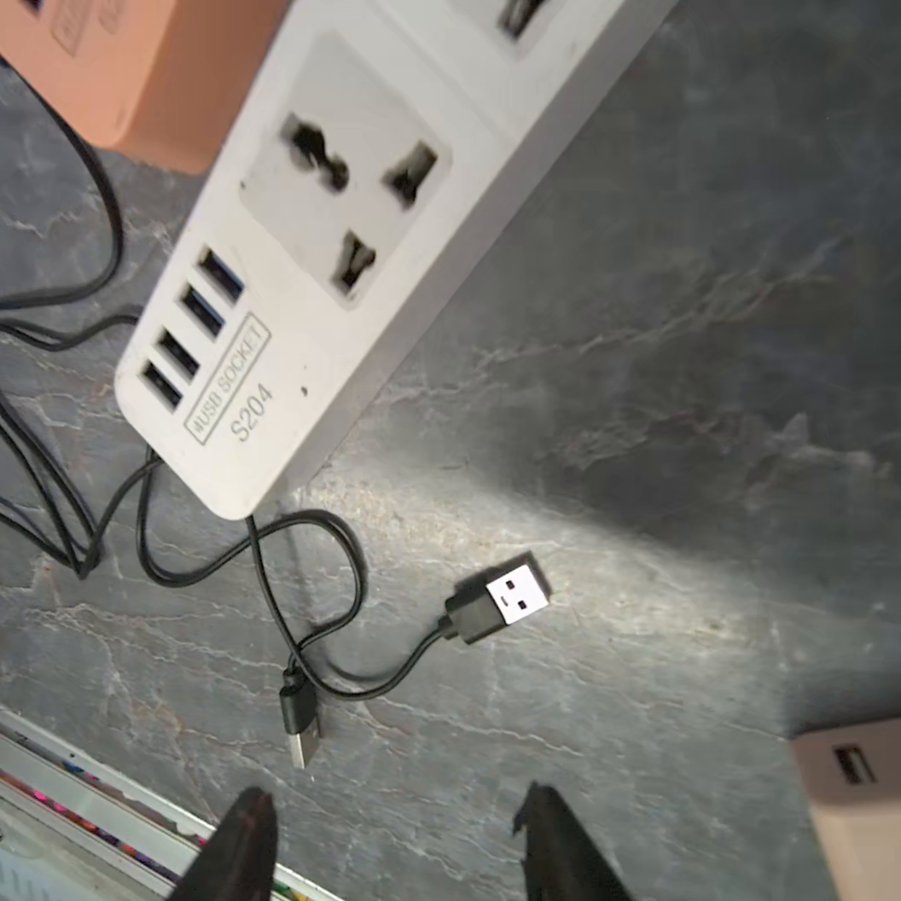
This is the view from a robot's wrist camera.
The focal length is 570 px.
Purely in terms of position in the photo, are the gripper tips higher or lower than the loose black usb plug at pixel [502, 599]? Lower
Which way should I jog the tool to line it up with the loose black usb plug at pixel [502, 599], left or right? Right
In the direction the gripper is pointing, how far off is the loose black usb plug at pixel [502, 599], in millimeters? 65 mm
